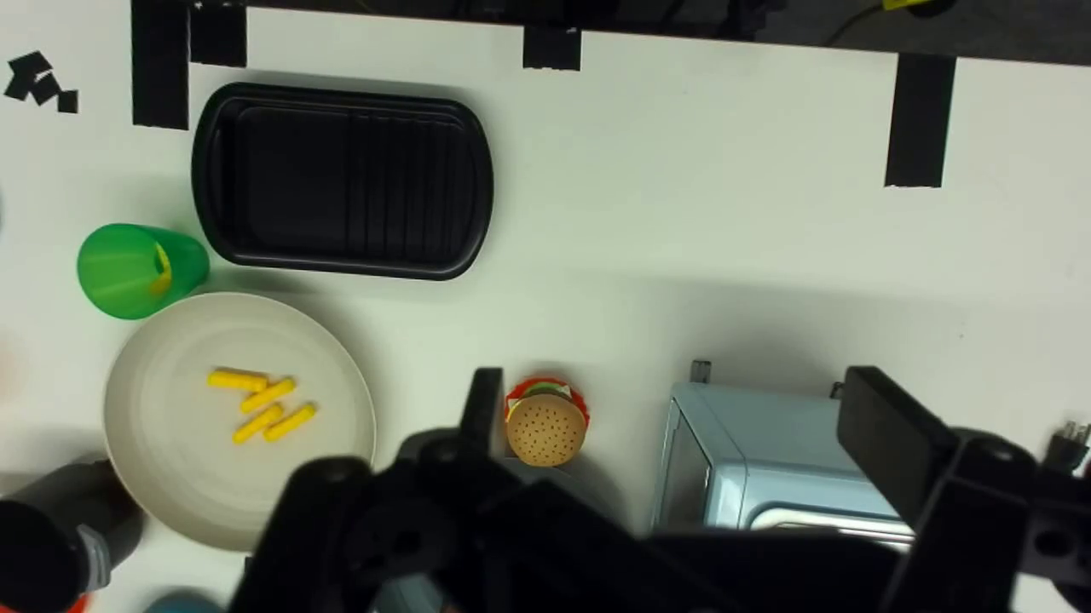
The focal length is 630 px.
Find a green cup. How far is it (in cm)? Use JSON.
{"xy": [114, 272], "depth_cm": 53.0}
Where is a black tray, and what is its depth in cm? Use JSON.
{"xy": [299, 187], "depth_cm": 55.9}
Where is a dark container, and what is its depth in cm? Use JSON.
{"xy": [51, 537], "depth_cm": 51.3}
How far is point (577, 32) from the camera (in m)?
0.53
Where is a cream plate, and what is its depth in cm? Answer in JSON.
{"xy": [170, 485], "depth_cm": 58.4}
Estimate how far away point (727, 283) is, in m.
0.57
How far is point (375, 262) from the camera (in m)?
0.55
